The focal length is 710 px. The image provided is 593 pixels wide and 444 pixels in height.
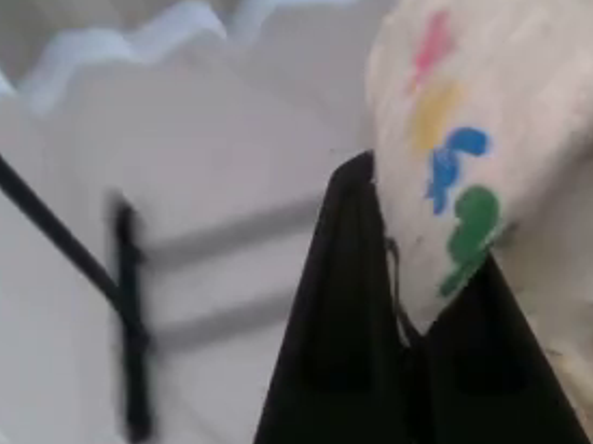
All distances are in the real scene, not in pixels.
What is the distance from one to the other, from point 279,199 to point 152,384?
340 millimetres

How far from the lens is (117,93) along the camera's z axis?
131.1cm

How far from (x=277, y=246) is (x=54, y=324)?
13.84 inches

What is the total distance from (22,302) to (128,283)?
18.3cm

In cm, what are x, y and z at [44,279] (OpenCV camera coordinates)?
(-39.2, 8.9, 111.6)

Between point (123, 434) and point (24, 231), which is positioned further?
point (24, 231)

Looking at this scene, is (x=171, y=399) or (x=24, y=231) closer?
(x=171, y=399)

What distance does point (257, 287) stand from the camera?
1034 millimetres

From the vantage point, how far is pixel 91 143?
4.123ft

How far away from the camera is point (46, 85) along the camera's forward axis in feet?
4.445

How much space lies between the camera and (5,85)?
134.7 centimetres

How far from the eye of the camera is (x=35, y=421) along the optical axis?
98.7cm

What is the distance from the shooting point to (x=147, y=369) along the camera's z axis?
99.1 centimetres

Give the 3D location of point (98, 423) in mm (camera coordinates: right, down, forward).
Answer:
(-266, 272, 966)

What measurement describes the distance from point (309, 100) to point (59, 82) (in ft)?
1.645

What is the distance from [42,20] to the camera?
1306 mm

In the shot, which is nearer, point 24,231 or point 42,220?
point 42,220

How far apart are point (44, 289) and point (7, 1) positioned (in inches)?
20.89

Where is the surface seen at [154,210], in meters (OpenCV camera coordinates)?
(-0.229, -0.020, 1.153)

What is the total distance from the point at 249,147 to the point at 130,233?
0.793 feet

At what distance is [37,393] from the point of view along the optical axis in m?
1.009
